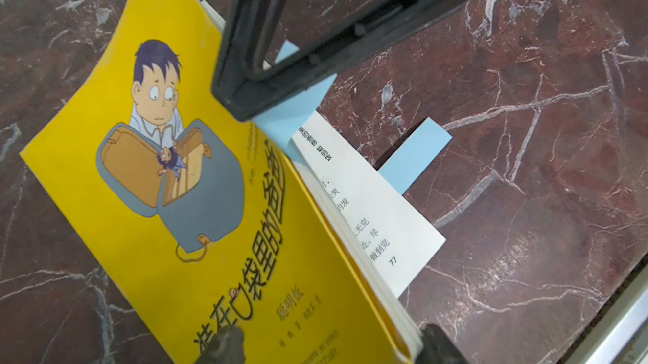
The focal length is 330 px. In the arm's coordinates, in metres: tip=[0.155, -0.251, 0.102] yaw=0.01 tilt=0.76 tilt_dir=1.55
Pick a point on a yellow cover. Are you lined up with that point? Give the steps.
Yellow cover: at (199, 221)
Where the gripper would land if it went straight down: (322, 297)
Error right in the picture ≈ -0.064 m
Error up in the picture ≈ 0.037 m
Picture right, in the arm's axes = (cos(yaw), sin(yaw)) = (cos(0.01), sin(0.01)) = (1.000, 0.010)
Picture up, in the arm's axes = (-sin(yaw), cos(yaw)) = (-0.010, 1.000)
Move = error right × picture right + error up × picture up = -0.064 × (1.000, 0.010) + 0.037 × (-0.010, 1.000) = (-0.064, 0.036) m
Goal = tip + move = (0.155, -0.251) + (-0.064, 0.036) = (0.091, -0.215) m
Distance to move = √((-0.064)² + 0.036²) = 0.073 m
Lined up (within 0.02 m)? 0.073 ≥ 0.02, so no
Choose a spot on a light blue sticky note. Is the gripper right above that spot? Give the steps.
Light blue sticky note: at (424, 143)
Where the gripper would land if it went straight down: (322, 297)
Error right in the picture ≈ 0.065 m
Error up in the picture ≈ 0.085 m
Picture right, in the arm's axes = (cos(yaw), sin(yaw)) = (cos(0.01), sin(0.01)) = (1.000, 0.010)
Picture up, in the arm's axes = (-sin(yaw), cos(yaw)) = (-0.010, 1.000)
Move = error right × picture right + error up × picture up = 0.065 × (1.000, 0.010) + 0.085 × (-0.010, 1.000) = (0.064, 0.086) m
Goal = tip + move = (0.155, -0.251) + (0.064, 0.086) = (0.219, -0.165) m
Distance to move = √(0.064² + 0.086²) = 0.107 m
Lined up (within 0.02 m)? 0.107 ≥ 0.02, so no
